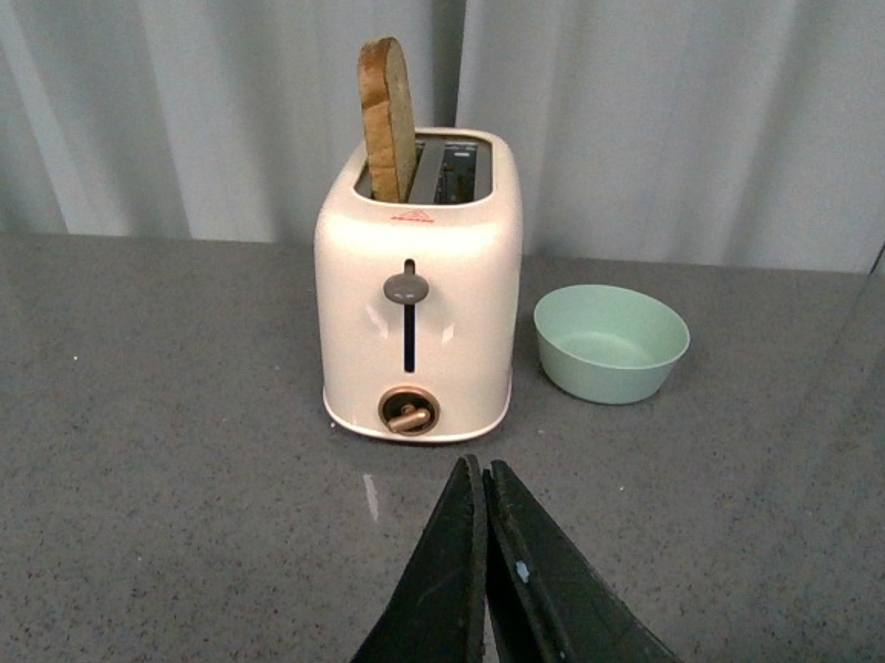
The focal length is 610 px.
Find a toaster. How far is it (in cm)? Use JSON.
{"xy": [417, 274], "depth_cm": 33.5}
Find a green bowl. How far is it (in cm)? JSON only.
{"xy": [611, 342], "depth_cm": 53.5}
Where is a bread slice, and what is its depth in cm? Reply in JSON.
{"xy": [383, 75], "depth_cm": 36.4}
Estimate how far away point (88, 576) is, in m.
0.336
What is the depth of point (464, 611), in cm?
6.6
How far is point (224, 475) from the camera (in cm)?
40.0
